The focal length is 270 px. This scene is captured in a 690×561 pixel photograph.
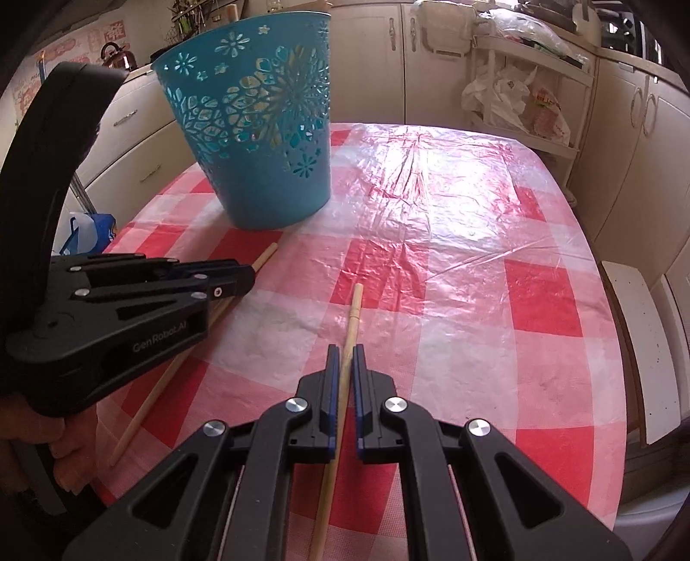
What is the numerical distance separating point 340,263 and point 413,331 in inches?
2.65

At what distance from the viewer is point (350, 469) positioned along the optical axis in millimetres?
98

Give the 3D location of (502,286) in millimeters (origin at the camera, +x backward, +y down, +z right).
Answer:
(-150, -1, 100)

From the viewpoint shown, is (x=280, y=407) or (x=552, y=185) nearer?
(x=280, y=407)

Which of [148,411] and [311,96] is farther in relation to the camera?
[311,96]

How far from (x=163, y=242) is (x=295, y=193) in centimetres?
14.9

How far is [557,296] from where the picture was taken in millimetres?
138

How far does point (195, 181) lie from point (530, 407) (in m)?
0.404

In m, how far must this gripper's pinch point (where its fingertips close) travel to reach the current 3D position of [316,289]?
0.054

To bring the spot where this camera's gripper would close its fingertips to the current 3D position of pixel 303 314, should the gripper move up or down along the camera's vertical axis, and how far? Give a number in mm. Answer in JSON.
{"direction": "up", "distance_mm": 22}

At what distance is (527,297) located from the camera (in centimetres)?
14.2

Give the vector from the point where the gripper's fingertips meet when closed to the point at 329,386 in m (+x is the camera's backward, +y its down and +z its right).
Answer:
(0.041, -0.003, -0.007)

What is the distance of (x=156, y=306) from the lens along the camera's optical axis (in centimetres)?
7.9

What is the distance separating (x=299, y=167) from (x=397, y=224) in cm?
8.4

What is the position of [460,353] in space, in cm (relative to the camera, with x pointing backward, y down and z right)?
(-12.7, 3.4, 5.9)

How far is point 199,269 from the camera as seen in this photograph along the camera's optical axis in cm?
13.0

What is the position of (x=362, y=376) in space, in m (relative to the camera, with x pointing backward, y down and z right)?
(-0.095, 0.033, 0.006)

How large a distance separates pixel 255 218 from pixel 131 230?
0.650 feet

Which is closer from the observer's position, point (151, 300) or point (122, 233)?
point (151, 300)

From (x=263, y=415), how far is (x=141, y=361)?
0.139ft

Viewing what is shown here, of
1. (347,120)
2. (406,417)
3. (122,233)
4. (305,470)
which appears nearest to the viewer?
(406,417)

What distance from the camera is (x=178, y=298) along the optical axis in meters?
0.088

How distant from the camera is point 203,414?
0.116 m

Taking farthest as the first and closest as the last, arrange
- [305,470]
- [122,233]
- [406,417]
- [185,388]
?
[122,233], [185,388], [305,470], [406,417]

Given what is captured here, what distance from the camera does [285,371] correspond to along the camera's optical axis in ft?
0.428

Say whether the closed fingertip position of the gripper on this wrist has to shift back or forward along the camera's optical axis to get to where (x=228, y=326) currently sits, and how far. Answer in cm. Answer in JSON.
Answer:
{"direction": "forward", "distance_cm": 2.2}

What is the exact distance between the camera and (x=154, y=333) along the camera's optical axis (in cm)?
6.8
